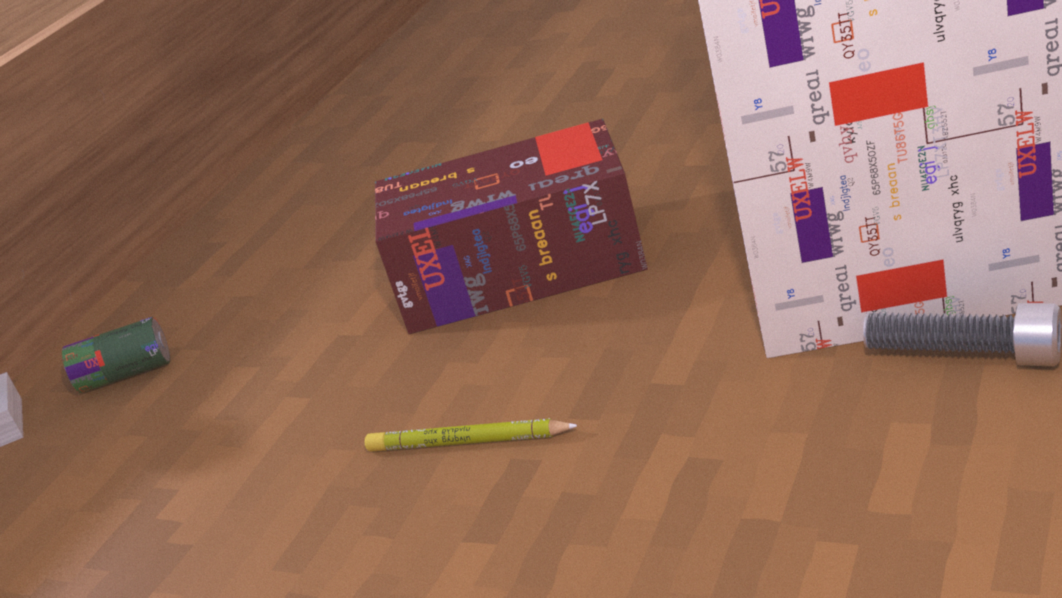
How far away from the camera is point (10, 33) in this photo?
15.626 ft

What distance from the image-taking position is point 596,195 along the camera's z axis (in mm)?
792

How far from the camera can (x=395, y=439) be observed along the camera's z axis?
0.720m

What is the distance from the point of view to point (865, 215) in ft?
2.176

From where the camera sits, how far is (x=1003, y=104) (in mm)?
629

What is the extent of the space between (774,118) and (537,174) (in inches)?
8.31

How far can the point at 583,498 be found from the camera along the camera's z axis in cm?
65.1

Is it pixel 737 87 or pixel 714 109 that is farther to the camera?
pixel 714 109

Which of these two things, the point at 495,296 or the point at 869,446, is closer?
the point at 869,446

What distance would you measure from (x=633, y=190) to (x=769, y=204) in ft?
0.862

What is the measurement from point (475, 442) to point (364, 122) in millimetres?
517

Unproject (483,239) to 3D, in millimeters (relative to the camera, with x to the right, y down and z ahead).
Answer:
(-29, -36, 799)

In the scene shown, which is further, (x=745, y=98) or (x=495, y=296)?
(x=495, y=296)

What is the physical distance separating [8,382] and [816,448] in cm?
53.5

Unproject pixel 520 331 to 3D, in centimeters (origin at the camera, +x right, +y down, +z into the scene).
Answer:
(-0.6, 2.0, 79.9)

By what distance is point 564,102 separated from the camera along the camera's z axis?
108.3 centimetres

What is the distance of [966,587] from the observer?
543 mm
